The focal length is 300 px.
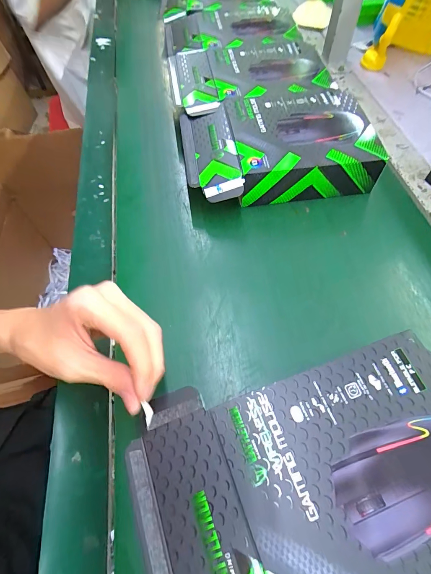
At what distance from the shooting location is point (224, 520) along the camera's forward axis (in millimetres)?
196

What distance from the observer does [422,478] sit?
0.199 meters

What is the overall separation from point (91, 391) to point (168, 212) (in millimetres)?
243

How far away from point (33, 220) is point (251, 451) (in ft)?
3.507

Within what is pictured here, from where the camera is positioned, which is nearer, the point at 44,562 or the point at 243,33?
the point at 44,562

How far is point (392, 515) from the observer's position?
19.0 centimetres

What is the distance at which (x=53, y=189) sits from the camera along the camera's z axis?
0.944 metres

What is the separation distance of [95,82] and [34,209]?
0.553 meters

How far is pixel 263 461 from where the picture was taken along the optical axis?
208mm

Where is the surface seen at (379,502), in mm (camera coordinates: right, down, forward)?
(105, 139, 193)

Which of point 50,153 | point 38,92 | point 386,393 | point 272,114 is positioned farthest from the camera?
point 38,92

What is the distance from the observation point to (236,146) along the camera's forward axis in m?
0.380

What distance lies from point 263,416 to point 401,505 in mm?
99

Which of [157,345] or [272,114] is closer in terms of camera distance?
[157,345]

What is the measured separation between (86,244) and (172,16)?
54.7 centimetres

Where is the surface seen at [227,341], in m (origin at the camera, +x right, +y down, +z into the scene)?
(0.013, 0.056, 0.311)

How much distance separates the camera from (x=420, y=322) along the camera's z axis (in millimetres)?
317

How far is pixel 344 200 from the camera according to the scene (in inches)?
16.02

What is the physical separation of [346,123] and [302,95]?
8.4cm

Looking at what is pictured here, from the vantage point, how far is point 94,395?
0.282 m

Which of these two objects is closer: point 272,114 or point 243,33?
point 272,114

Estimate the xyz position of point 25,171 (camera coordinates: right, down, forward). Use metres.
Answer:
(-0.553, -0.337, 0.875)

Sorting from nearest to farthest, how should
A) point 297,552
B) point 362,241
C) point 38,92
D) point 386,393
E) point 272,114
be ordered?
point 297,552
point 386,393
point 362,241
point 272,114
point 38,92
